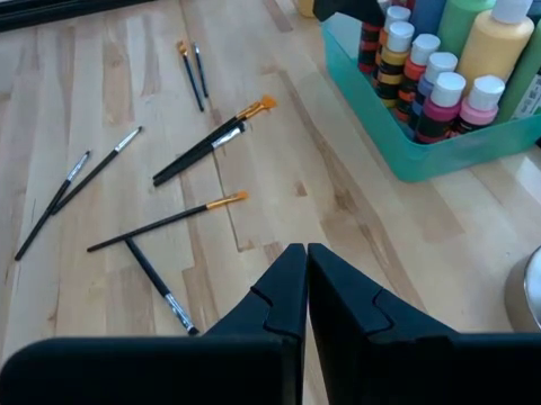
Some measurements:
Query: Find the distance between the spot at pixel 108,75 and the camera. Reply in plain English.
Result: Maybe 54.9 centimetres.
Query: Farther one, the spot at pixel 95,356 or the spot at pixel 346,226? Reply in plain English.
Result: The spot at pixel 346,226, by depth.
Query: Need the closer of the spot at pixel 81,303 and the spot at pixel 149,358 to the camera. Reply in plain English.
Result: The spot at pixel 149,358 is in front.
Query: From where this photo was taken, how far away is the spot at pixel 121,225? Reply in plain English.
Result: Maybe 38.9 centimetres.
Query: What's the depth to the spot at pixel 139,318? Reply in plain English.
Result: Around 32.8 centimetres.
